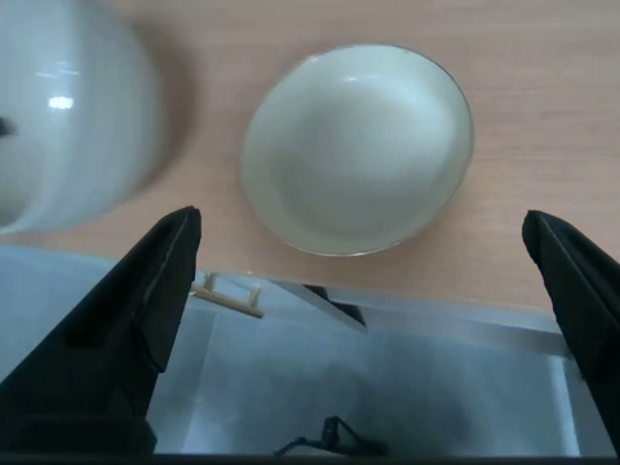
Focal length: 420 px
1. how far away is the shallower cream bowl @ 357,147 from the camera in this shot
27.8 centimeters
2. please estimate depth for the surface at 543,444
77.5 centimeters
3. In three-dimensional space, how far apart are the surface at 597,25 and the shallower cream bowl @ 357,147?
18.1 centimeters
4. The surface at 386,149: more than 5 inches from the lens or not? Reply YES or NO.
YES
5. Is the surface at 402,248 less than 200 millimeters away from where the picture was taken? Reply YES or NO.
NO
